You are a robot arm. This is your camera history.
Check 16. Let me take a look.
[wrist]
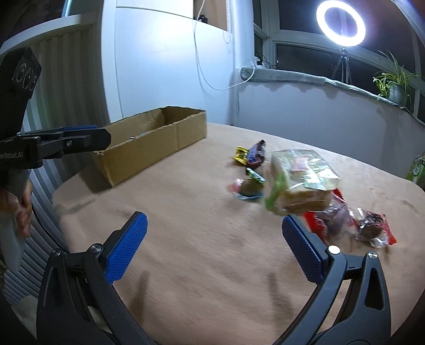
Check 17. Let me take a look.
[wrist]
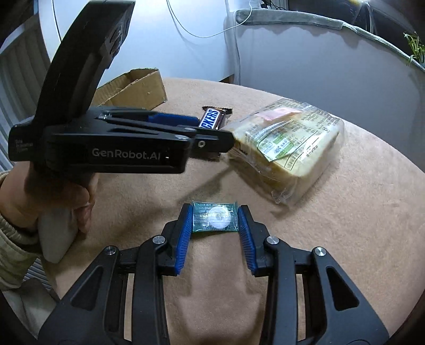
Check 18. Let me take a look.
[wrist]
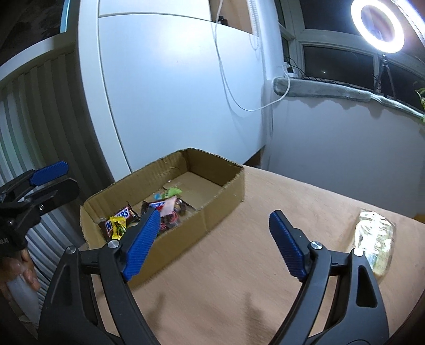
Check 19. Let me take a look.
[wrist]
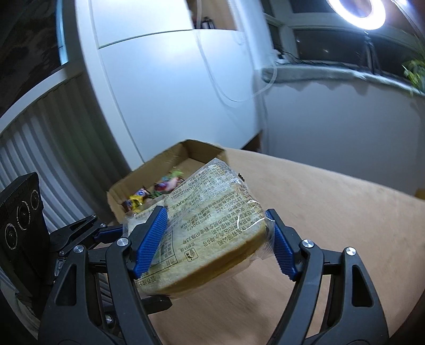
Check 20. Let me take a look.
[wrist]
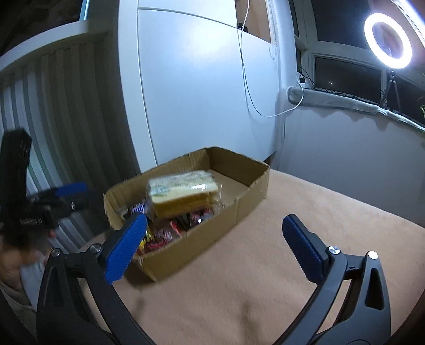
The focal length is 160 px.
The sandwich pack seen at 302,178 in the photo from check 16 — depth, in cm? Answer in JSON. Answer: {"result_cm": 18.4}
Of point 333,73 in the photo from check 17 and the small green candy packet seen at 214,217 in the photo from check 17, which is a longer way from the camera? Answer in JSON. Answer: {"result": "point 333,73 in the photo from check 17"}
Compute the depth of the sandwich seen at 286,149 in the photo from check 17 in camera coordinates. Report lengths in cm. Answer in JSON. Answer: {"result_cm": 11.2}
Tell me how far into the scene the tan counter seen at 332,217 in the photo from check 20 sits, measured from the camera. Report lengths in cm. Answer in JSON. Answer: {"result_cm": 22.5}
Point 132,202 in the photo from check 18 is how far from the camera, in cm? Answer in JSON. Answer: {"result_cm": 29.3}
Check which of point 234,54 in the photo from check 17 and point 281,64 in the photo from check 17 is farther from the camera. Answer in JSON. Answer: {"result": "point 234,54 in the photo from check 17"}
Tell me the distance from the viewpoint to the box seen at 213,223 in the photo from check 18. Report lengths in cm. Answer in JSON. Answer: {"result_cm": 23.1}
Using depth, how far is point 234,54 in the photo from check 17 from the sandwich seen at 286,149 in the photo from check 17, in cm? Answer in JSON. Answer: {"result_cm": 68.7}
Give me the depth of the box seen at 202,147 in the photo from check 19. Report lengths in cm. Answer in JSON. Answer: {"result_cm": 41.0}
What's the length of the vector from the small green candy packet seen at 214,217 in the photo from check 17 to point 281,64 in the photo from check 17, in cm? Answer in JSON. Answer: {"result_cm": 65.1}
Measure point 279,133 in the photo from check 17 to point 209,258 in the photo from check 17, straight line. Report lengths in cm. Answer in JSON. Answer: {"result_cm": 11.2}
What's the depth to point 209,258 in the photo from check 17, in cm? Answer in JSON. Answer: {"result_cm": 10.6}
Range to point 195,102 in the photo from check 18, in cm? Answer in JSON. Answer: {"result_cm": 37.7}
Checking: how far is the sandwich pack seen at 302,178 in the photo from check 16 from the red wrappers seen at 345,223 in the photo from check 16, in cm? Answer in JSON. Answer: {"result_cm": 8.1}
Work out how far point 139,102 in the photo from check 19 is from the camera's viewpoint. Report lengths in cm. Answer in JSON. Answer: {"result_cm": 34.9}
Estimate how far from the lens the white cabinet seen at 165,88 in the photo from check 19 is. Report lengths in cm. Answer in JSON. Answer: {"result_cm": 39.0}
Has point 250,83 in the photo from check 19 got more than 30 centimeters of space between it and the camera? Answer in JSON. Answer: {"result": true}
